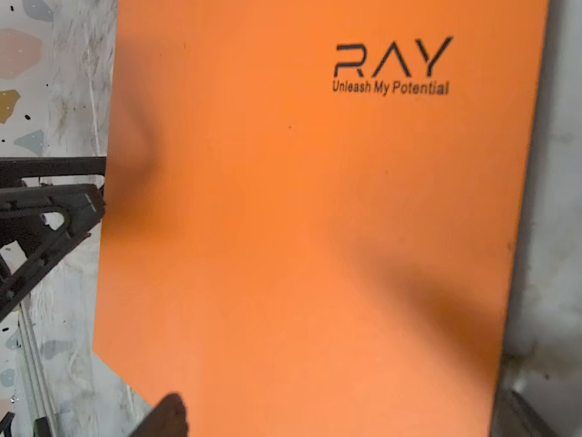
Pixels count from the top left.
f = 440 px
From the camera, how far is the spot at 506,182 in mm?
87
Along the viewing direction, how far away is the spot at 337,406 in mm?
131
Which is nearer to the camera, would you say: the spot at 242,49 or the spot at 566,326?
spot at 566,326
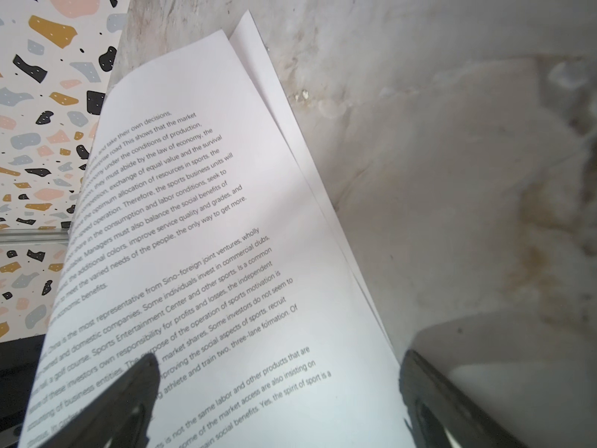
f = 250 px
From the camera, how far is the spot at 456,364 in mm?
90
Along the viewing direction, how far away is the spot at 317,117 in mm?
126
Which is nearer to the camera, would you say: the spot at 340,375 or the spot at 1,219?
spot at 340,375
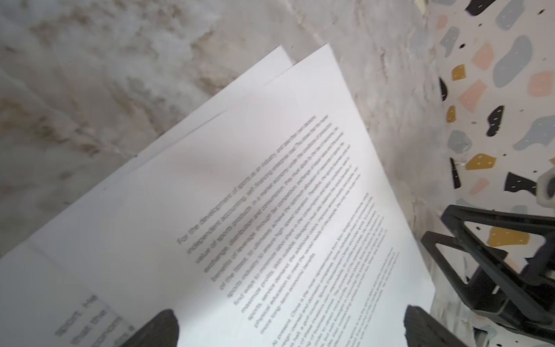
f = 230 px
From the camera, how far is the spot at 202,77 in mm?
127
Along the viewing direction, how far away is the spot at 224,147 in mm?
129
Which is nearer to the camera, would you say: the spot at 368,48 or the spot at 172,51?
spot at 172,51
